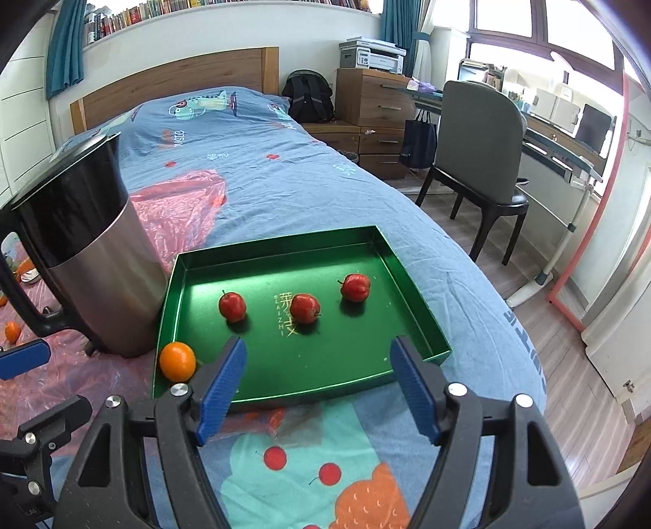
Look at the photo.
In terms of distance from the camera, does the surface at (480,171) exceed the surface at (440,344)? Return a boolean. True
how far away is the surface at (250,146) from the camera in this shot
In centimeters, please. No need to be exact. Tell me briefly. Around 79 centimetres.
Estimate how far from the lens the surface at (429,136) is. In centimeters, please. No need to be exact. Answer in a sentence. The camera is 135 centimetres from the surface at (429,136).
what is distance between the surface at (429,136) and the surface at (440,344)
In centimeters, please. No need to be exact. Answer in a sentence. It comes to 160 centimetres.
At what distance from the camera does the surface at (405,84) appear, in centimeters? No need to be exact. Tell me briefly. 129 centimetres, roughly.
What's nearer the camera in this picture, the surface at (178,325) or the surface at (109,273)? Answer in a sentence. It's the surface at (109,273).
Could you work out the distance between the surface at (109,273) and the surface at (405,84), in centimeters? No need to be exact. Tell me briefly. roughly 190 centimetres
